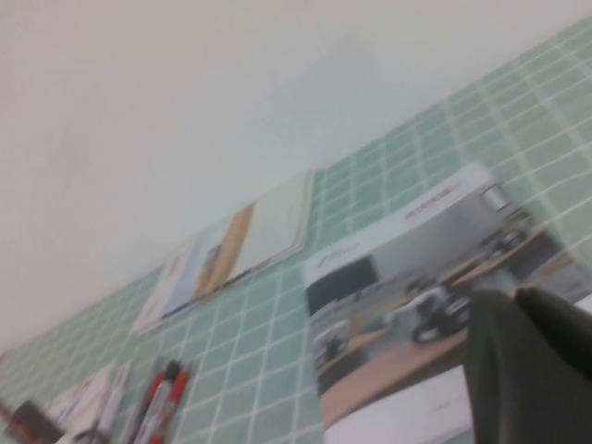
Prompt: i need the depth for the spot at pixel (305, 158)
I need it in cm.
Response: 80.5 centimeters

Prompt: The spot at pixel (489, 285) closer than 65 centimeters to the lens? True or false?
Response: true

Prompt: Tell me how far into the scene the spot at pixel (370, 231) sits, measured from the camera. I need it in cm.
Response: 56.8 centimeters

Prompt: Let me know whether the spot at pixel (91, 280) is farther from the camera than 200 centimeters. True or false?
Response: false

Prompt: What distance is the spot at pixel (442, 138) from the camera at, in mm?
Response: 642 millimeters

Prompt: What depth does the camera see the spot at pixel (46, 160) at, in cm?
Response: 86.8 centimeters

